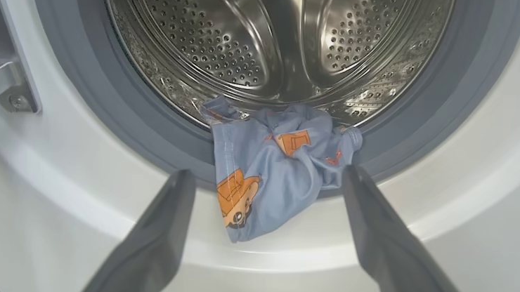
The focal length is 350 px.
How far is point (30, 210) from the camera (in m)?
0.29
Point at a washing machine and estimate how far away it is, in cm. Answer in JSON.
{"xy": [470, 5], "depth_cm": 25.2}
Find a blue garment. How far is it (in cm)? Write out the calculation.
Location: (282, 153)
Opposite edges: (216, 171), (361, 144)
Span in pixels = √((361 - 216)² + (171 - 144)²) = 147 px
Physical span ≈ 13.2 cm
Depth = focal length × physical span / span in pixels = 350 × 13.2 / 147 = 31.4 cm
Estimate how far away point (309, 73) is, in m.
0.62
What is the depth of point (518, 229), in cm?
33.1
